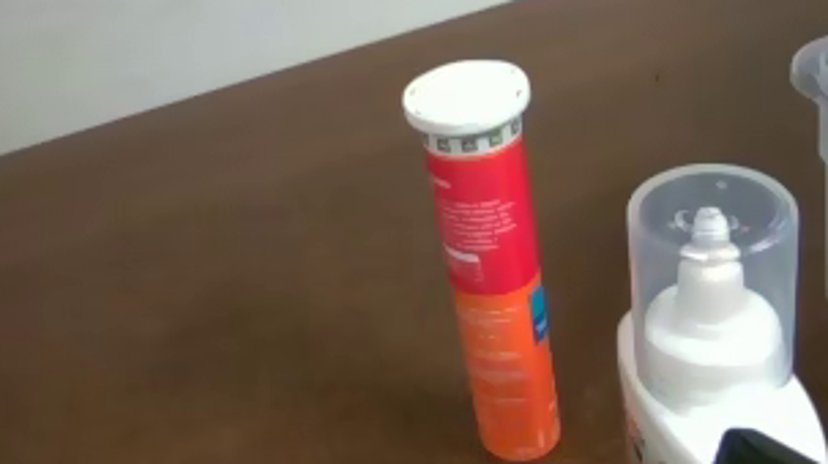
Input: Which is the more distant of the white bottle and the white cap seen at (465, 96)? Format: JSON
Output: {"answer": "white cap"}
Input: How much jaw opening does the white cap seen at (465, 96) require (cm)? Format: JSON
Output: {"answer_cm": 3.4}
